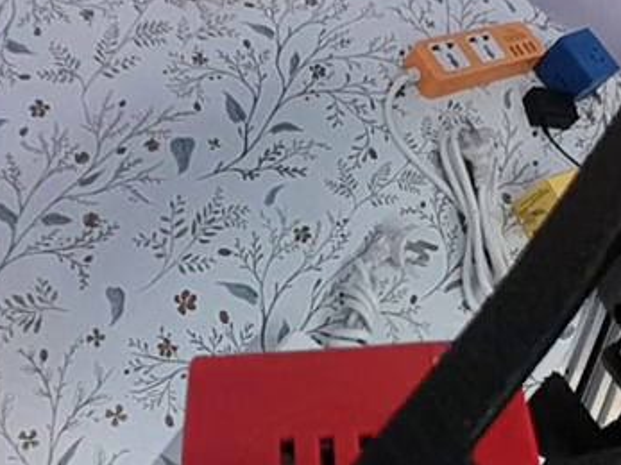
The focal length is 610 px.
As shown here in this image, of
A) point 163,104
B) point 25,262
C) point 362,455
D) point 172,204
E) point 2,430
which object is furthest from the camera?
point 163,104

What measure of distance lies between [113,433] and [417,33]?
46.7cm

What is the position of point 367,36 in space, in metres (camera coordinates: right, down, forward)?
(0.053, -0.192, 0.575)

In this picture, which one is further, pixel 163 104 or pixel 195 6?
pixel 195 6

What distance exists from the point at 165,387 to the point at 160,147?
18.6 cm

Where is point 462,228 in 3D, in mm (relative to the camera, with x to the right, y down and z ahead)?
(130, -5, 511)

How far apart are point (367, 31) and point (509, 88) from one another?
0.158 m

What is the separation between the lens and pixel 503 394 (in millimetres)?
66

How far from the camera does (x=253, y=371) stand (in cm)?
10.4

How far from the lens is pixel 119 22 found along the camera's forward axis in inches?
20.02

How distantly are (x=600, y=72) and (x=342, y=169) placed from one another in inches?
11.87

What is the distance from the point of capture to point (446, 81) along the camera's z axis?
0.543 meters

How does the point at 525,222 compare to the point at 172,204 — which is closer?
the point at 172,204

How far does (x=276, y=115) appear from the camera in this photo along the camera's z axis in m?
0.508

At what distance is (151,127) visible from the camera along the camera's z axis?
47.4cm

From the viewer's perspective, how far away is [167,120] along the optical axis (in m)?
0.479

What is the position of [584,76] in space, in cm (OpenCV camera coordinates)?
(27.6, -16.5, 56.8)

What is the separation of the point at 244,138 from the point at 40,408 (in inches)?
10.20

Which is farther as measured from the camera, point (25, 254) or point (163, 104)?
point (163, 104)

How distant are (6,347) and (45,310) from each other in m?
0.038

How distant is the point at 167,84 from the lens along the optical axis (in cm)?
49.3

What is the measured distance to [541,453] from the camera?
151 millimetres

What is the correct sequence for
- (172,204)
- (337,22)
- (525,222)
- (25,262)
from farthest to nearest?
(337,22) → (525,222) → (172,204) → (25,262)
